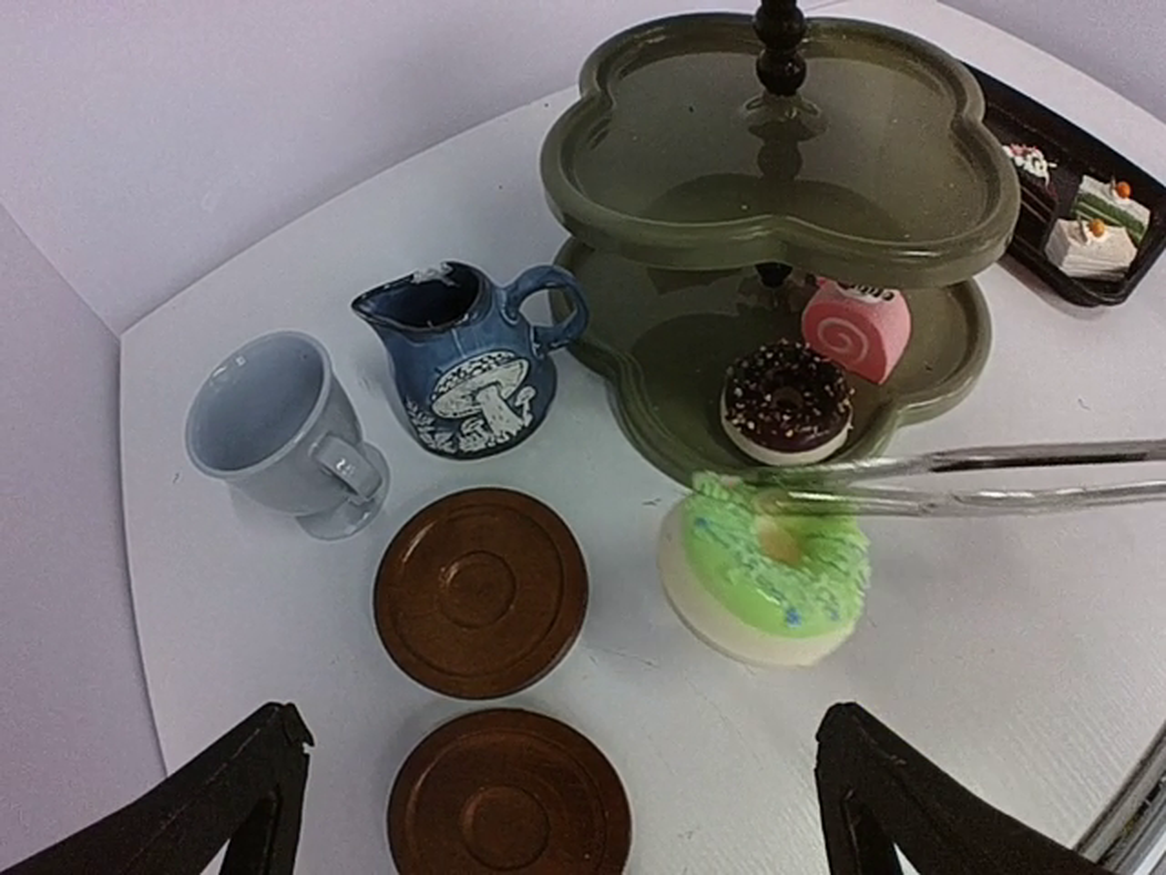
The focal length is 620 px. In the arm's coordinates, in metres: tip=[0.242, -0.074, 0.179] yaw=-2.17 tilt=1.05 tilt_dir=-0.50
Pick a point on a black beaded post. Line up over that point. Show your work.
Black beaded post: at (784, 31)
Spot straight below the gripper: (635, 777)
Gap right in the image ≈ 0.096 m
Gap up in the image ≈ 0.259 m
Image right, in the arm's axes = (cos(yaw), sin(yaw)) = (cos(-2.17), sin(-2.17)) = (-0.564, -0.826)
Image up, in the arm's axes = (-sin(yaw), cos(yaw)) = (0.826, -0.564)
Move = gap right × image right + gap up × image up = 0.096 × (-0.564, -0.826) + 0.259 × (0.826, -0.564) = (0.160, -0.225) m
New position = tip + move = (0.242, -0.074) + (0.160, -0.225) = (0.402, -0.299) m
Distance to move = √(0.160² + (-0.225)²) = 0.276 m
Lined up before the move (within 0.02 m)? 0.276 ≥ 0.02, so no
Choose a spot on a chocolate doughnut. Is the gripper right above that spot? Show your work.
Chocolate doughnut: at (787, 414)
Spot straight below the gripper: (635, 777)
Gap right in the image ≈ 0.084 m
Gap up in the image ≈ 0.159 m
Image right, in the arm's axes = (cos(yaw), sin(yaw)) = (cos(-2.17), sin(-2.17)) = (-0.564, -0.826)
Image up, in the arm's axes = (-sin(yaw), cos(yaw)) = (0.826, -0.564)
Move = gap right × image right + gap up × image up = 0.084 × (-0.564, -0.826) + 0.159 × (0.826, -0.564) = (0.084, -0.159) m
New position = tip + move = (0.242, -0.074) + (0.084, -0.159) = (0.326, -0.233) m
Distance to move = √(0.084² + (-0.159)²) = 0.180 m
Lined up (within 0.02 m)? 0.180 ≥ 0.02, so no
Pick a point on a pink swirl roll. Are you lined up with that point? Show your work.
Pink swirl roll: at (851, 323)
Spot straight below the gripper: (635, 777)
Gap right in the image ≈ 0.132 m
Gap up in the image ≈ 0.213 m
Image right, in the arm's axes = (cos(yaw), sin(yaw)) = (cos(-2.17), sin(-2.17)) = (-0.564, -0.826)
Image up, in the arm's axes = (-sin(yaw), cos(yaw)) = (0.826, -0.564)
Move = gap right × image right + gap up × image up = 0.132 × (-0.564, -0.826) + 0.213 × (0.826, -0.564) = (0.101, -0.229) m
New position = tip + move = (0.242, -0.074) + (0.101, -0.229) = (0.343, -0.303) m
Distance to move = √(0.101² + (-0.229)²) = 0.250 m
Lined up (within 0.02 m)? 0.250 ≥ 0.02, so no
